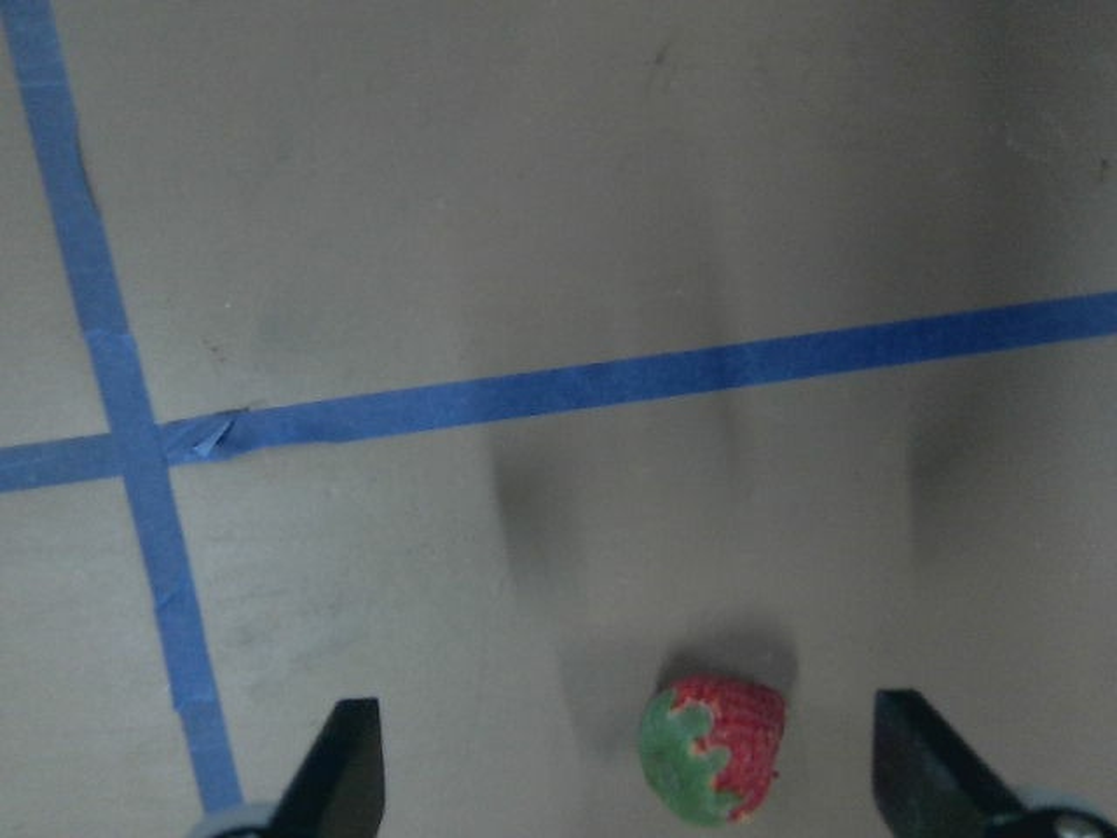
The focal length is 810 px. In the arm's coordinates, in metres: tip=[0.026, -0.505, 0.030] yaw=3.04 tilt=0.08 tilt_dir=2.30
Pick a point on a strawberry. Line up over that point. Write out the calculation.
Strawberry: at (711, 732)
Going straight down, the gripper lands at: (603, 636)
Error right in the picture ~ 0.020 m
Error up in the picture ~ -0.012 m
Picture right, in the arm's axes = (cos(yaw), sin(yaw)) = (cos(3.04), sin(3.04)) = (-0.995, 0.101)
Picture up, in the arm's axes = (-sin(yaw), cos(yaw)) = (-0.101, -0.995)
Move = error right * picture right + error up * picture up = 0.020 * (-0.995, 0.101) + (-0.012) * (-0.101, -0.995) = (-0.019, 0.014) m
Goal = tip + move = (0.026, -0.505) + (-0.019, 0.014) = (0.007, -0.491) m
Length of the move = sqrt((-0.019)**2 + 0.014**2) = 0.024 m
Lined up already (within 0.02 m)? 0.024 >= 0.02, so no
